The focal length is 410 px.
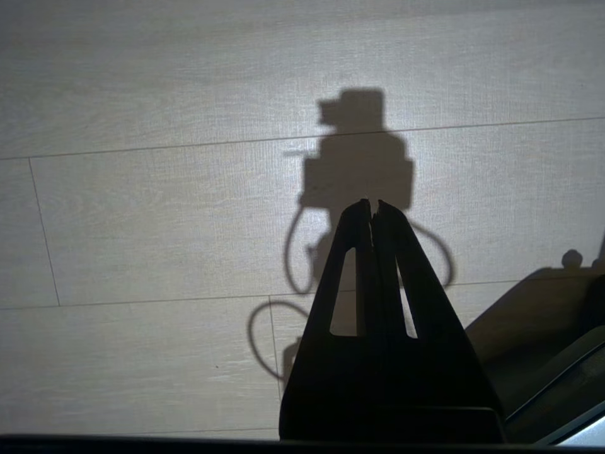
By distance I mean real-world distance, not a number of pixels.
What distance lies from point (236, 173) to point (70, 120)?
21.3 cm

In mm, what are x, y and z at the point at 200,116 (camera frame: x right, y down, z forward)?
(-122, -133, 508)

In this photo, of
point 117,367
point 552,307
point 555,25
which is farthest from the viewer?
point 117,367

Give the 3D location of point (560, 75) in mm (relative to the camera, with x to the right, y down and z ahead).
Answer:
(301, -177, 454)

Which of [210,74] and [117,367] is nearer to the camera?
[210,74]

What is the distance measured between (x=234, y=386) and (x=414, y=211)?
34.1cm

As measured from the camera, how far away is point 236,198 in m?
0.52

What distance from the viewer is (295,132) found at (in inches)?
19.63

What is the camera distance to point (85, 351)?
0.58 metres

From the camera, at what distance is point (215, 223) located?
529mm

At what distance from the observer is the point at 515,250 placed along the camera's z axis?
49.5cm

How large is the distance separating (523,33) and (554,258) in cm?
27.2

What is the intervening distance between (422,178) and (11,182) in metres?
0.52

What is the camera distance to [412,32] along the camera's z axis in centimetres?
46.4

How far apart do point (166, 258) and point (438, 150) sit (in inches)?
14.61

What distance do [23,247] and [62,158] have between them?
0.14 meters

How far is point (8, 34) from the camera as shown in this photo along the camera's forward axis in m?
0.52

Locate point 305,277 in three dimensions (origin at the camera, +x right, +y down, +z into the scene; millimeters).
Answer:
(5, 65, 529)

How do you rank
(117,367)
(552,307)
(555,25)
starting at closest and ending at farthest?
(555,25) < (552,307) < (117,367)

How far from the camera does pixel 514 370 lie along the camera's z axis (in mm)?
485

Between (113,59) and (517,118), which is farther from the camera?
(113,59)

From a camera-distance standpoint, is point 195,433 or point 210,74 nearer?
point 210,74

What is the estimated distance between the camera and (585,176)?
0.47 m
